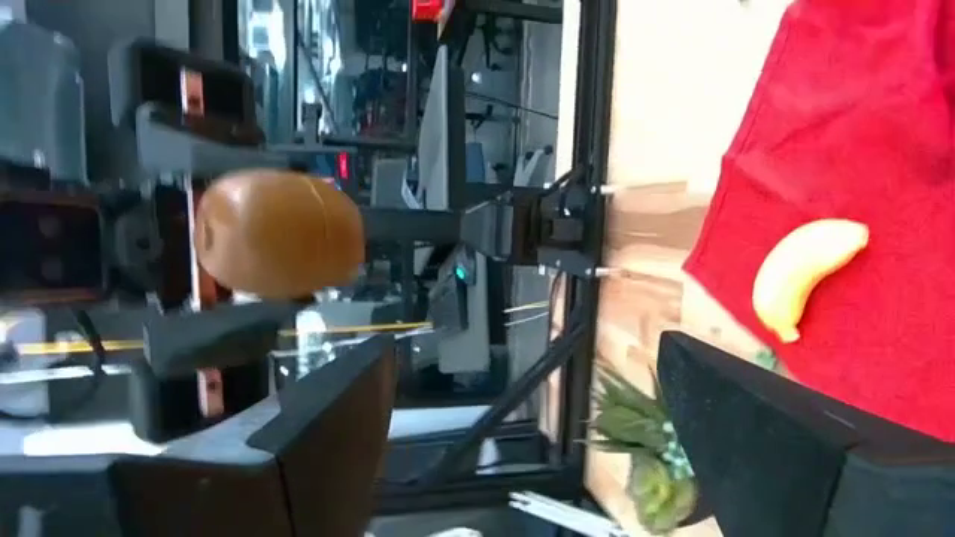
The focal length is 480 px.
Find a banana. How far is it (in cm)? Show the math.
Position in the image: (824, 243)
Endpoints: (764, 322), (839, 219)
Apparent size = √((839 − 764)² + (322 − 219)²) = 127 px
Real size ≈ 8.4 cm
Distance = focal length × real size ÷ apparent size = 480 × 8.4 ÷ 127 = 31.7 cm
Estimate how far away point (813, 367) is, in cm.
32.6
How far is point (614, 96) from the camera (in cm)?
61.6
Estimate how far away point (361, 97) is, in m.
3.480
